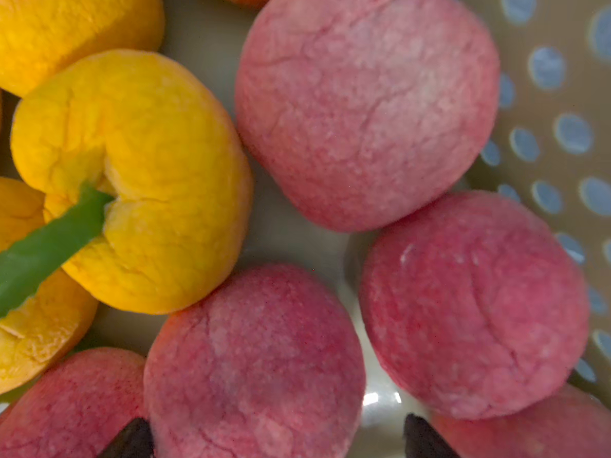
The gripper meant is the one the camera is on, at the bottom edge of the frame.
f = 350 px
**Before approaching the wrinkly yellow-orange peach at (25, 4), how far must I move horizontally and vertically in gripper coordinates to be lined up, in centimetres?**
6.1 centimetres left, 9.8 centimetres up

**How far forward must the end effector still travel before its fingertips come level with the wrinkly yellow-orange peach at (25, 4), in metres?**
0.035 metres

